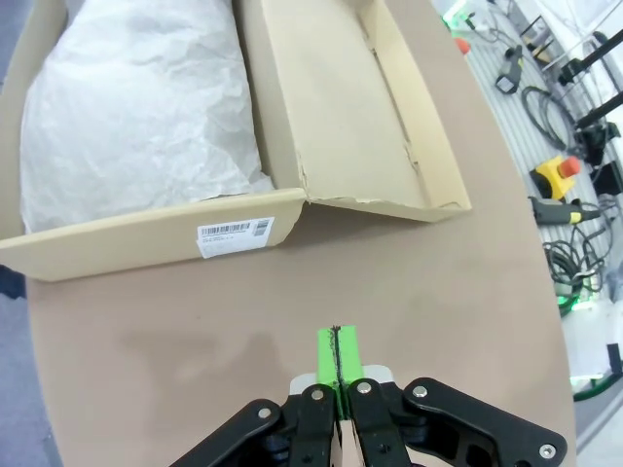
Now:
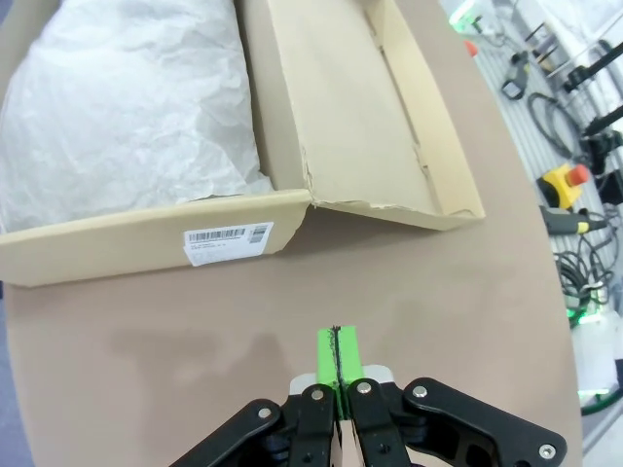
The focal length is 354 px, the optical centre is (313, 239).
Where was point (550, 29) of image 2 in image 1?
[546, 22]
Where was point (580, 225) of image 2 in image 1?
[573, 215]
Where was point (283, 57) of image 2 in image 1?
[280, 70]
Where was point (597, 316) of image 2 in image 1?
[589, 303]
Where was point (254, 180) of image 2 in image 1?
[256, 180]
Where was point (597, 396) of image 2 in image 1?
[592, 381]
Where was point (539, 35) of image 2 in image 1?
[537, 27]
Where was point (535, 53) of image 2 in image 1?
[531, 47]
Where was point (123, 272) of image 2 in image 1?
[138, 266]
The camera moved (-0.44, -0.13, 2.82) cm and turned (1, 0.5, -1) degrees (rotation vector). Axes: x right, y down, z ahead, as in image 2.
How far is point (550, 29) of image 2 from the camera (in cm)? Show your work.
In image 1: (546, 22)
Lens distortion: too large to triangulate
Depth by eye ≈ 77.0 cm
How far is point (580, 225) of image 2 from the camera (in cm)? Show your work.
In image 1: (573, 215)
Lens distortion: too large to triangulate
Depth by eye ≈ 57.6 cm
